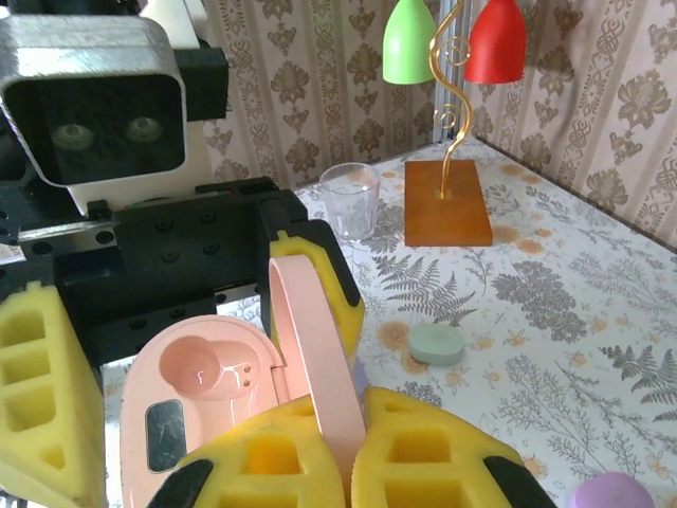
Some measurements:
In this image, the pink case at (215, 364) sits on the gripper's left.
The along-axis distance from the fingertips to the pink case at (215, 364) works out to 25 mm.
